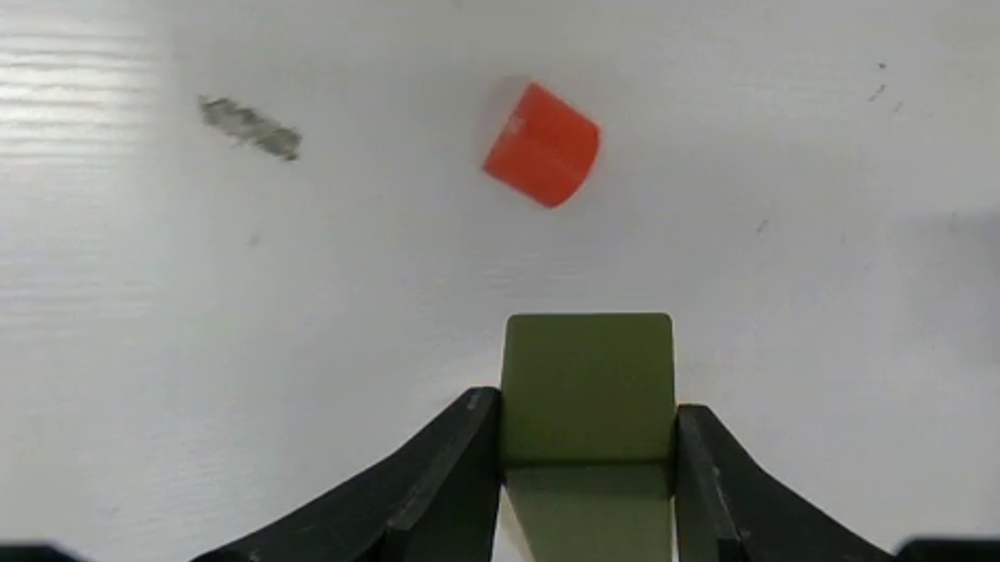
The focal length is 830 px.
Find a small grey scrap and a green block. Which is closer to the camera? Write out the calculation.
Small grey scrap: pixel (235, 121), depth ≈ 26.0 cm
Green block: pixel (588, 381), depth ≈ 14.4 cm
Comparison: 14.4 < 26.0
Closer to the camera: green block
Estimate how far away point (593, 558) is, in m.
0.176
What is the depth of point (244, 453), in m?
0.291
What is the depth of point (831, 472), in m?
0.427
